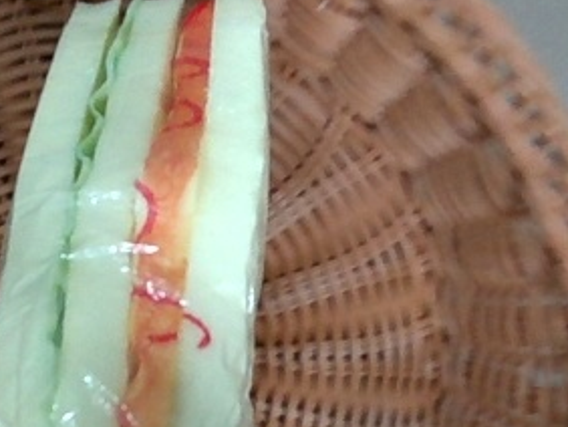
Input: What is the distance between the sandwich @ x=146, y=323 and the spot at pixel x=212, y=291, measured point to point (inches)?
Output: 0.5 in.
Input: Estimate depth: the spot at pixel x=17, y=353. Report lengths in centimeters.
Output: 13.7 cm.
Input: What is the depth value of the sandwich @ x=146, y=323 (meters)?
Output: 0.138 m.
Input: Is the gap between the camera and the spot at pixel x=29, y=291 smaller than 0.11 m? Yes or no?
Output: No.
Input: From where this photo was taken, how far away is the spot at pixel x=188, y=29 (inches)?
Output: 6.5 in.
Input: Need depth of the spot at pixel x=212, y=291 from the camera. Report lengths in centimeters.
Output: 14.3 cm.
